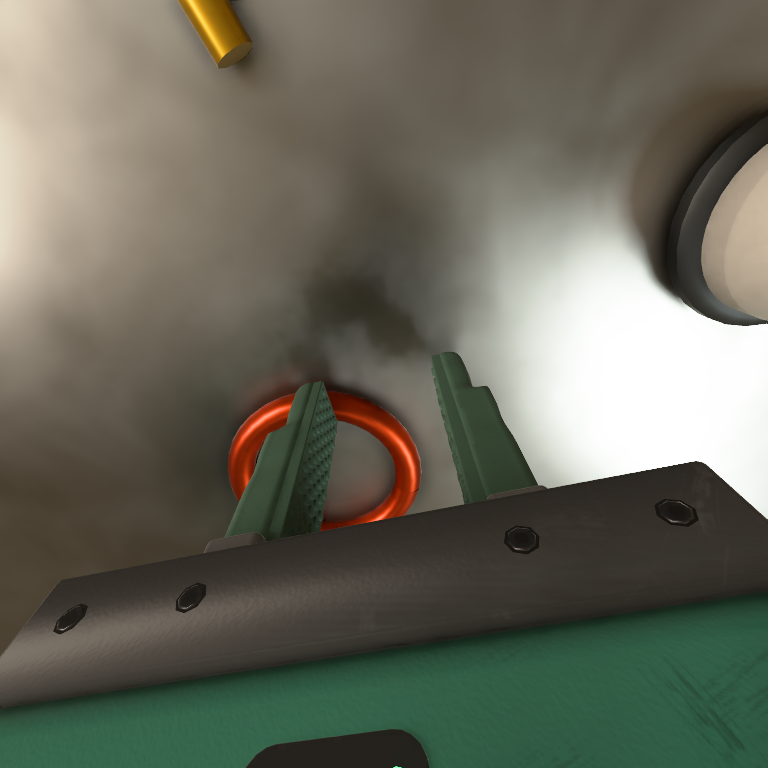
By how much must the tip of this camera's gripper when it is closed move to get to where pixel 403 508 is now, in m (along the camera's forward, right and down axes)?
(0.033, 0.010, 0.056)

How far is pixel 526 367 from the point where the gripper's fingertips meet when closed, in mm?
62

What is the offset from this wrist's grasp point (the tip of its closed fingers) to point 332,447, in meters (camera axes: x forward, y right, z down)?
(-0.011, -0.018, 0.020)

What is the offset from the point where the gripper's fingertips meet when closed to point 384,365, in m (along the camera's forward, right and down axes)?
(0.012, 0.001, -0.010)

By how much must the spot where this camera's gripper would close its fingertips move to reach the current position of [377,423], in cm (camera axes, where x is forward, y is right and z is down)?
(1.1, -0.2, 1.4)

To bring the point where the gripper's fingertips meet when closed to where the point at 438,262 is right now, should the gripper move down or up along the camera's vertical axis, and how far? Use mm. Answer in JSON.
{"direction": "up", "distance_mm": 47}

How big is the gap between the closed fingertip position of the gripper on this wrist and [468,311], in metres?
0.045

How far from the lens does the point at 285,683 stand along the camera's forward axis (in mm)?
47

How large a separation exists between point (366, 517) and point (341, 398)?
6.9 cm

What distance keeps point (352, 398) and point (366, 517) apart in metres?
0.068

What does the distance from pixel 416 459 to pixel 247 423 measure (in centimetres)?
7.4

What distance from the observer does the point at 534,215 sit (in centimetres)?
13.8

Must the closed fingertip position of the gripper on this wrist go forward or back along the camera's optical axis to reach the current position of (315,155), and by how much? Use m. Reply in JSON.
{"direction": "back", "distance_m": 0.024}

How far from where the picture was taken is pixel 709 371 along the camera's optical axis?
0.551 ft

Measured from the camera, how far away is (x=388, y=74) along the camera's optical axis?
119mm

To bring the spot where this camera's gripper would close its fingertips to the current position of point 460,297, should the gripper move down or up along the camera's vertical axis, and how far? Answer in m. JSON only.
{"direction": "up", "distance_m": 0.035}

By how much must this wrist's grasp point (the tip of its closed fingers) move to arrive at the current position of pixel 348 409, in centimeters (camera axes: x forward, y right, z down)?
(0.8, -1.4, 0.8)

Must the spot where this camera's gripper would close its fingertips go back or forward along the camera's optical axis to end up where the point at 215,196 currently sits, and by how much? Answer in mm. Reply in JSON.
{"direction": "back", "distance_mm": 19}

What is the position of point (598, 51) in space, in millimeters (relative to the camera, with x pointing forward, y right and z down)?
(117, 63, -98)

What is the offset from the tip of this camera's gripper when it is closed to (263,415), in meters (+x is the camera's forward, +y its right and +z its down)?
(0.010, -0.048, 0.010)
